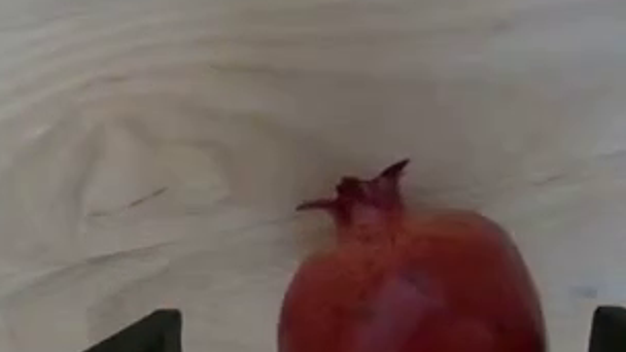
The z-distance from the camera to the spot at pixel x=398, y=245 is 10.6 centimeters.
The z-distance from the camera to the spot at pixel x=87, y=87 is 12.4 centimeters.
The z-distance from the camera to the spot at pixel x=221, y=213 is 13.4 centimeters.
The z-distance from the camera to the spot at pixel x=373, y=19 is 12.2 centimeters.
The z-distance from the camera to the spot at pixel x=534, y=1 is 12.2 centimeters.
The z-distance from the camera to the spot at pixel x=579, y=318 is 14.6 centimeters.
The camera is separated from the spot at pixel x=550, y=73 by 12.7 centimeters.
